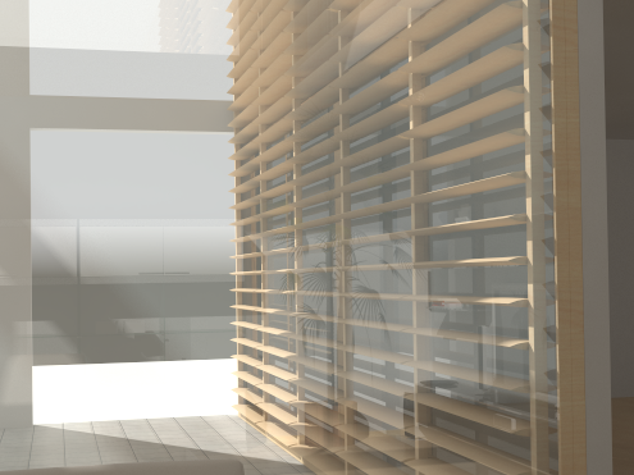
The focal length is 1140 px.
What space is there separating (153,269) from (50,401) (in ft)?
1.67

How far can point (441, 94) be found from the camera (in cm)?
388

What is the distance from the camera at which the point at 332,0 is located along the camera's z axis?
12.5ft

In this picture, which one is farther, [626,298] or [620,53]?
[626,298]

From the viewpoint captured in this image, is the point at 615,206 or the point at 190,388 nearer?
the point at 190,388

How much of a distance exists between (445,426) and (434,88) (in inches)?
45.4

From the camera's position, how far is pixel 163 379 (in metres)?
3.64

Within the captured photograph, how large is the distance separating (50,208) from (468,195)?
1.38m

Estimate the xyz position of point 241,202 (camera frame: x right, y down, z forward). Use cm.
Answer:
(-24, -11, 371)

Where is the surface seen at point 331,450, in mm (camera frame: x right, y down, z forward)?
(47, 702, 3746)

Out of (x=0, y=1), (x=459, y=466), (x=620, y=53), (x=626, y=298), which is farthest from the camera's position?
(x=626, y=298)

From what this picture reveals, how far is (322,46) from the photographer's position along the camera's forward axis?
3.79m

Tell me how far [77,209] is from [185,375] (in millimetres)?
622

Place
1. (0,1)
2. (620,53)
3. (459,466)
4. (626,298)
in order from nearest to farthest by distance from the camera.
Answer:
(0,1), (459,466), (620,53), (626,298)

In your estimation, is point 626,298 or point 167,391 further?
point 626,298

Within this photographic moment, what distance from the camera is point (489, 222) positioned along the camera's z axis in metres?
3.90

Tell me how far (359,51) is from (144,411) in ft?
4.50

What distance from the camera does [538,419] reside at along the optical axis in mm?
3913

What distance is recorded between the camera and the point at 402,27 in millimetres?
3856

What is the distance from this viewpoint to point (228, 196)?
3704 millimetres

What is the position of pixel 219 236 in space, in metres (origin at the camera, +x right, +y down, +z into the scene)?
(-0.31, 0.00, 3.69)

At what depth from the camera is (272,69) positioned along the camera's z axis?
375 centimetres

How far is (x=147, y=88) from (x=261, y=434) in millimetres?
1168
